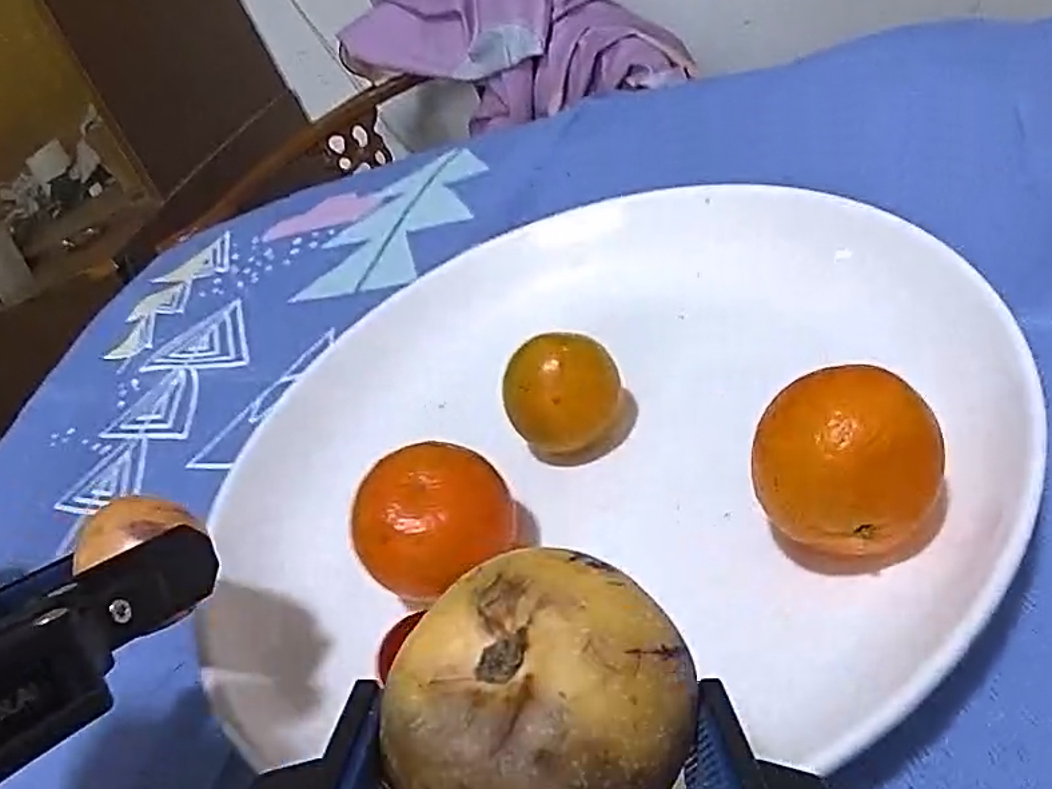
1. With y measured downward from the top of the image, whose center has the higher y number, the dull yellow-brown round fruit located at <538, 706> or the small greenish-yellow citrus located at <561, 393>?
the dull yellow-brown round fruit
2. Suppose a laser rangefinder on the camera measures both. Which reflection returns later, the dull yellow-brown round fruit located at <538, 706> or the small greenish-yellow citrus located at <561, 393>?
the small greenish-yellow citrus
